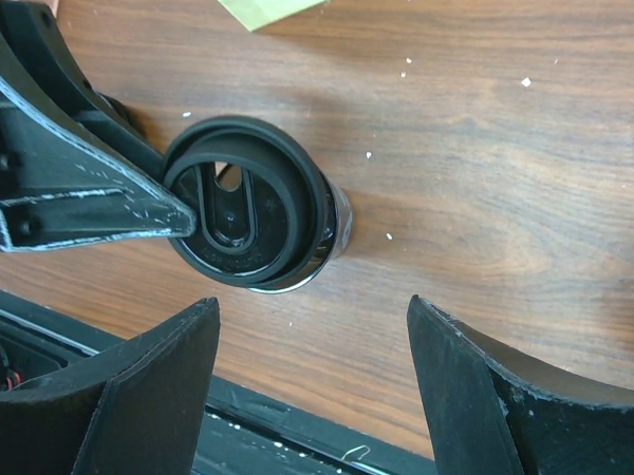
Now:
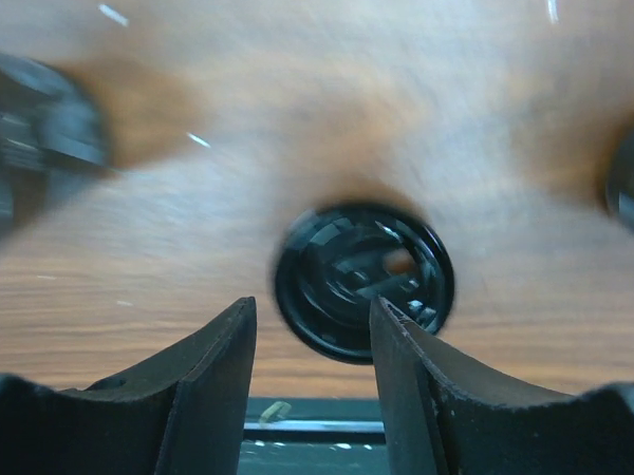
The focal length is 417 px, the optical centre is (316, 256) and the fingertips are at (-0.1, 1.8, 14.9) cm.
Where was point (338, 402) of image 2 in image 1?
[413, 459]
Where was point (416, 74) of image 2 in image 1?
[546, 240]
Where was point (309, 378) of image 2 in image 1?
[399, 427]
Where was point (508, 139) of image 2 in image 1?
[600, 302]
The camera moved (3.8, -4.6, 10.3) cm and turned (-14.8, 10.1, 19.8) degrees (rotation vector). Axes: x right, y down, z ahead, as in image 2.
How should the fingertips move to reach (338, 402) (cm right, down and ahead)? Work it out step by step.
Match in image 1: (413, 459)
Lens distortion: small
Without the rotation = (413, 459) rotated by (14.8, -10.1, -19.8) degrees = (373, 308)
Shift in y = 308 − 402 = -94 px
Pixels from centre = 308 − 256 = 52 px
Depth = (focal length × move down − pixels from centre × move ahead) / shift = (417 × (-4.6) − 52 × 10.3) / (-94) = (-1918.2 − 535.6) / (-94) = -2453.8 / (-94) = 26.1 cm
Right of the camera = (x − centre x) × depth / focal length = (338 − 316) × 26.1 / 417 = 1.4 cm
Down from the camera = (y − centre y) × depth / focal length = (402 − 256) × 26.1 / 417 = 9.1 cm
From the fingertips = (right, down, depth) − fingertips = (1.4, 9.1, 26.1) − (-0.1, 1.8, 14.9) = (1.5, 7.3, 11.2) cm
Between the fingers? no
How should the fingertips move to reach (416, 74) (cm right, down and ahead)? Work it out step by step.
Match in image 1: (546, 240)
Lens distortion: small, but the parallax is too slight for a reliable depth
Estimated depth ≈ 18.2 cm
Right of the camera = (x − centre x) × depth / focal length = (416 − 316) × 18.2 / 417 = 4.4 cm
Down from the camera = (y − centre y) × depth / focal length = (74 − 256) × 18.2 / 417 = -7.9 cm
From the fingertips = (right, down, depth) − fingertips = (4.4, -7.9, 18.2) − (-0.1, 1.8, 14.9) = (4.5, -9.7, 3.3) cm
Between the fingers? no
